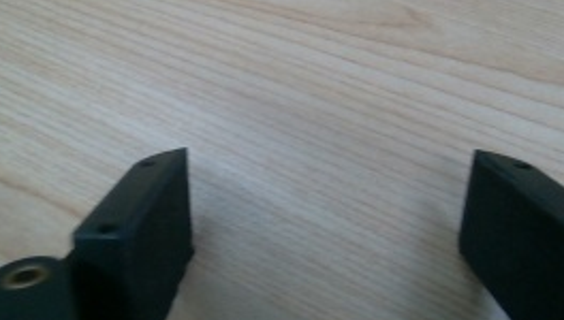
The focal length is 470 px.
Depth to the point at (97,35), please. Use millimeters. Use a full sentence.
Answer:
In this image, the depth of the point at (97,35) is roughly 137 mm.
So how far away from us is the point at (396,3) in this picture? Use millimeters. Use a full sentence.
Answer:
Seen from the camera, the point at (396,3) lies at a depth of 143 mm.
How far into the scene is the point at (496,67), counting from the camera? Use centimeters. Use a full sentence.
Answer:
The point at (496,67) sits 13.0 cm from the camera.
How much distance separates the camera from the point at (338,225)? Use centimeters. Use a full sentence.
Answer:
From the lens, the point at (338,225) is about 10.8 cm away.
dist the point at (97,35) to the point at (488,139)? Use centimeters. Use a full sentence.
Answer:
distance from the point at (97,35) to the point at (488,139) is roughly 11.4 cm
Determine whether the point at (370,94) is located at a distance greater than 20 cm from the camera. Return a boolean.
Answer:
false
